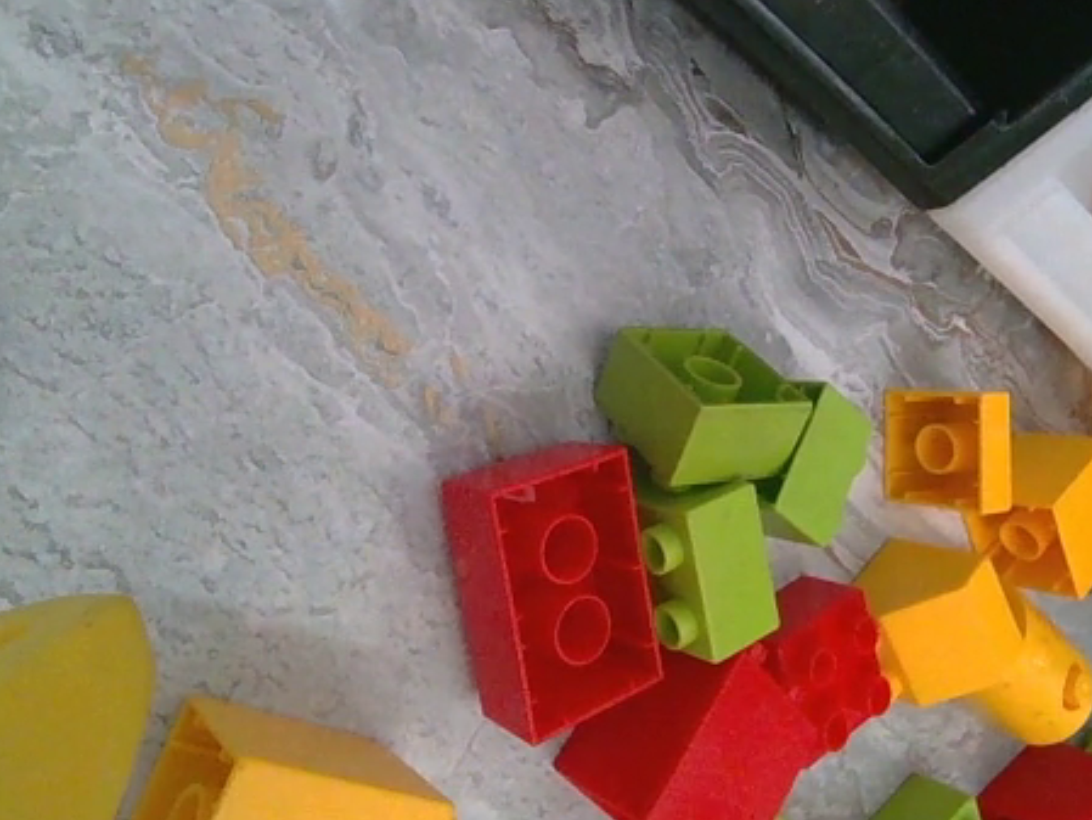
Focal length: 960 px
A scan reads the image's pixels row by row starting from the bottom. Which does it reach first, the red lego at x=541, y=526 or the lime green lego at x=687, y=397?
the red lego

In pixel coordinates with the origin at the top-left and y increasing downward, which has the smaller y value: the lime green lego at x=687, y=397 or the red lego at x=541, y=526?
the lime green lego

